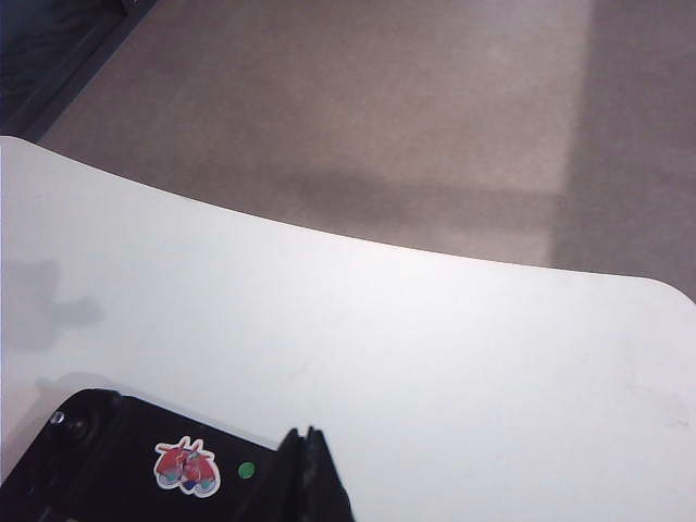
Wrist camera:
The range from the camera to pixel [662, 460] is 0.34 m.
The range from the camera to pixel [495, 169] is 1.35 m.
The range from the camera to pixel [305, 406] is 0.37 m.
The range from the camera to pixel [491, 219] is 1.27 m.
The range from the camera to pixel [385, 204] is 1.31 m.
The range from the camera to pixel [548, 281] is 0.41 m.
